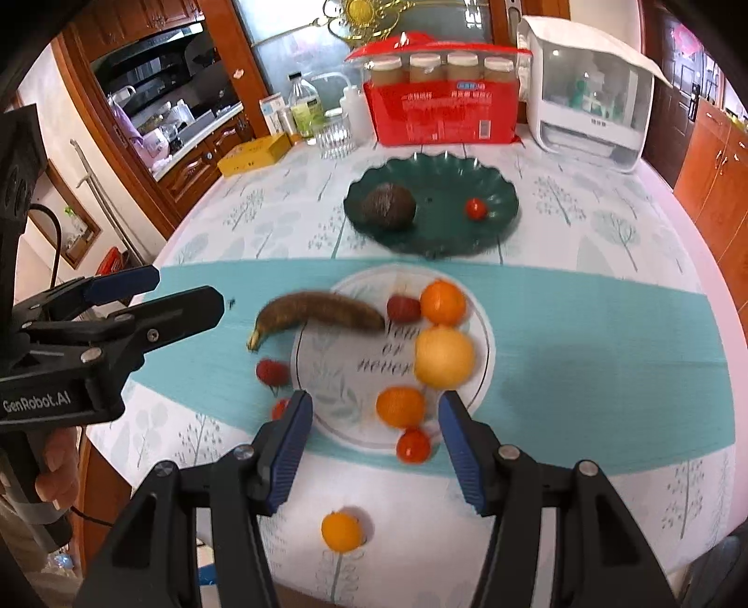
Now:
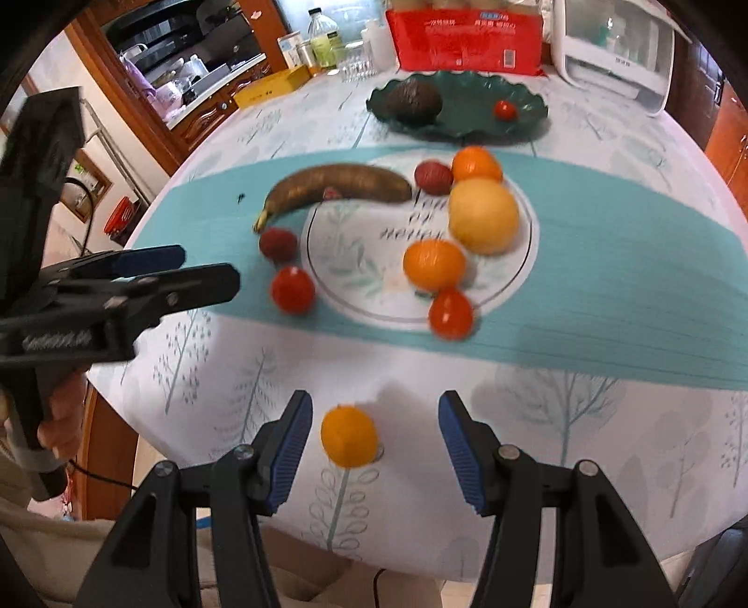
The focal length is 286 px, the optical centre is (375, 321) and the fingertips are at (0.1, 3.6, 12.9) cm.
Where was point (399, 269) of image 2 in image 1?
[373, 405]
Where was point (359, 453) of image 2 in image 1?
[348, 544]
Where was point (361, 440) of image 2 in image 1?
[349, 537]
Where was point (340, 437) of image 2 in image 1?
[334, 535]
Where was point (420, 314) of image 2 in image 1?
[391, 441]
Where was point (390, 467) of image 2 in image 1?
[373, 548]
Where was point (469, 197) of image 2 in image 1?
[430, 352]
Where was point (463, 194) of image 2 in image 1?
[426, 349]
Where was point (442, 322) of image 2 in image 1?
[406, 455]
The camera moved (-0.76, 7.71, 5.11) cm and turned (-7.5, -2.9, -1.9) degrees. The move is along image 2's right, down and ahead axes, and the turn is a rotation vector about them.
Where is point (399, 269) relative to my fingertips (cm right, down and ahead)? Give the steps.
Match in image 1: (373, 405)
Lens distortion: small
Without the rotation = (373, 405) rotated by (7.5, 2.9, 1.9) degrees = (385, 366)
Disparity in y = 366 - 269 = 97 px
Pixels from centre = 366 - 321 = 45 px
Depth = (focal length * move down - pixels from centre * move ahead) / disparity = (286 * 7.71 - 45 * 5.11) / 97 = (2205.06 - 229.95) / 97 = 1975.11 / 97 = 20.4 cm
Right of the camera = (x - centre x) * depth / focal length = (399 - 375) * 20.4 / 286 = 1.7 cm
Down from the camera = (y - centre y) * depth / focal length = (269 - 321) * 20.4 / 286 = -3.7 cm
Offset = (right, down, depth) - fingertips = (1.7, -3.7, 20.4) - (0.1, 3.6, 12.9) = (1.6, -7.3, 7.5) cm
Between the fingers? no
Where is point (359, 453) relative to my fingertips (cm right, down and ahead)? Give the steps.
Match in image 1: (348, 544)
Lens distortion: too large to triangulate
Depth: about 14.0 cm
Right of the camera: about -0.8 cm
Down from the camera: about 7.0 cm
Offset = (right, down, depth) - fingertips = (-0.8, 7.0, 14.0) - (0.1, 3.6, 12.9) = (-0.9, 3.4, 1.1) cm
Between the fingers? no
